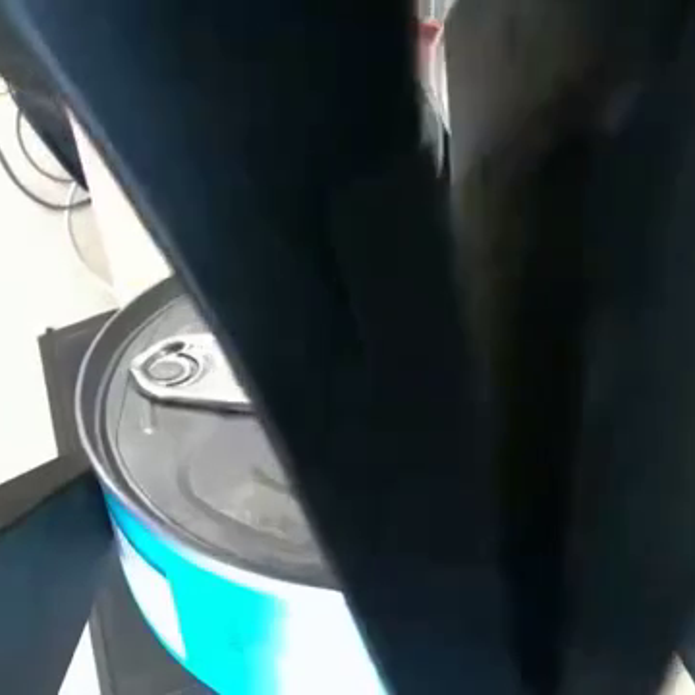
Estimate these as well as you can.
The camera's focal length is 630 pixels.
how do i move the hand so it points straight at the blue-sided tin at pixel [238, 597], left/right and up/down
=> 1.9 centimeters left, 0.1 centimeters down
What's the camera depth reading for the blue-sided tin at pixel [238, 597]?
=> Roughly 8.0 centimeters
